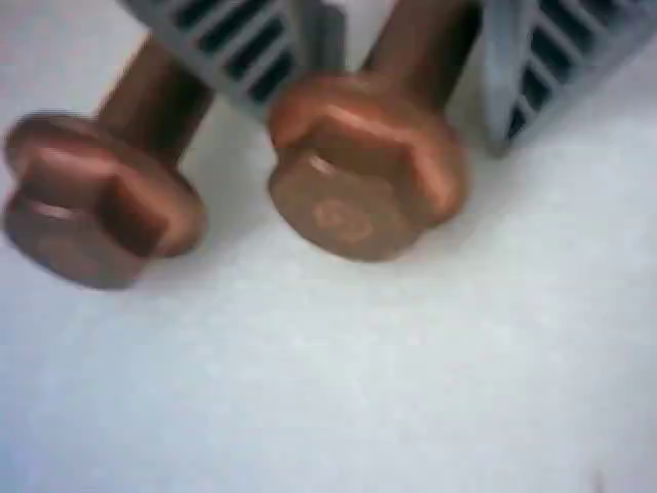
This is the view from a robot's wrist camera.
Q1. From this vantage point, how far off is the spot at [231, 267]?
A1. 12.2cm

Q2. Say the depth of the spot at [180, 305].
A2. 12.3cm

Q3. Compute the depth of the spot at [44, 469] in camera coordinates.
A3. 13.6cm

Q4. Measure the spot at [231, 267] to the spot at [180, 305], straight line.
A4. 1.7cm

